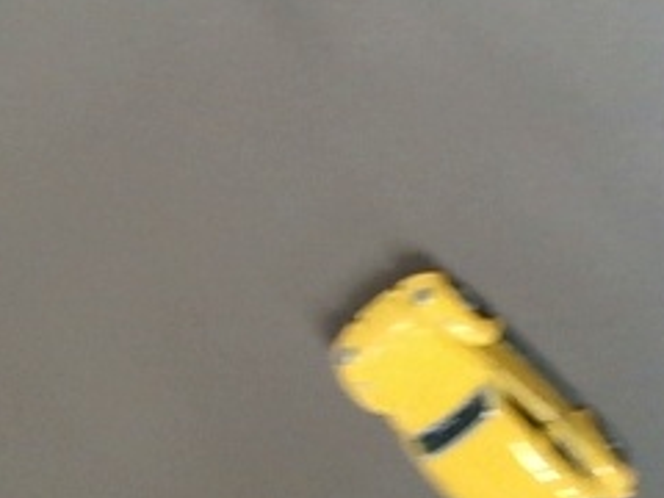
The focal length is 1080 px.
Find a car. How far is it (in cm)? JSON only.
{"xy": [496, 432], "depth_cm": 31.6}
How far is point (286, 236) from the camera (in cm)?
33.6
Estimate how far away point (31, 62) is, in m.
0.32
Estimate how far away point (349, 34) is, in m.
0.31
